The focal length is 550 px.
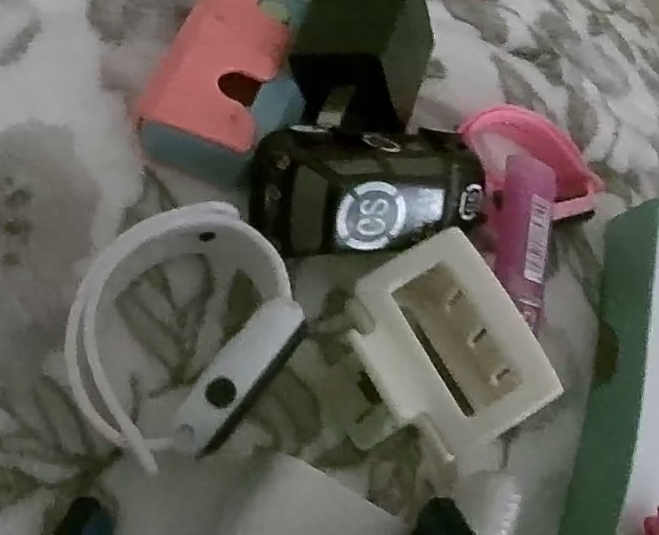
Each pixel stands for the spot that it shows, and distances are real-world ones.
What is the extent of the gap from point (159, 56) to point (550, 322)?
0.519 ft

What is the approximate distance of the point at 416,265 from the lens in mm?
139

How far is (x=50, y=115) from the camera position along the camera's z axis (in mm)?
138

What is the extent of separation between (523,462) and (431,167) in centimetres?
9.7

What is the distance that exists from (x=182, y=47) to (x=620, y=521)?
0.186m

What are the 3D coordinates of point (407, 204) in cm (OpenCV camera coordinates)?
(2.0, -1.6, 13.6)

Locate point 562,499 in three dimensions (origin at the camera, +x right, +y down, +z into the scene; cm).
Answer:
(8.3, 7.6, 16.5)

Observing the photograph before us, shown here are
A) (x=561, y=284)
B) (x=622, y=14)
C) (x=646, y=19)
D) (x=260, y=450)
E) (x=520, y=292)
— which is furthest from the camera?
(x=646, y=19)

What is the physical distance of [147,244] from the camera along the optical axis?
0.124 meters

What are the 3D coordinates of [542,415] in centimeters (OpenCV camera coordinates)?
(7.3, 4.7, 17.1)

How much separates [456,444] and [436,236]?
2.08 inches

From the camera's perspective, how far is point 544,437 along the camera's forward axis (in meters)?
0.169

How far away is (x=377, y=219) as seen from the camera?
134 millimetres

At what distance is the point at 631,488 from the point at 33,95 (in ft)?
0.811

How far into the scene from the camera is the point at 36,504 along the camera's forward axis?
0.105 m

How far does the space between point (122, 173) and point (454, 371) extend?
0.102m

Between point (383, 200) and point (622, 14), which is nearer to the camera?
point (383, 200)

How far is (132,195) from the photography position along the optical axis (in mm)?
139

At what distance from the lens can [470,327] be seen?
0.140 metres

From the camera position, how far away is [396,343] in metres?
0.131

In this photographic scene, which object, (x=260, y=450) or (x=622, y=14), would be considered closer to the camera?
(x=260, y=450)

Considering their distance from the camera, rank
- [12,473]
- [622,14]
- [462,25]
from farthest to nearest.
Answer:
[622,14] → [462,25] → [12,473]

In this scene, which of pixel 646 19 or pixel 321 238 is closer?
pixel 321 238
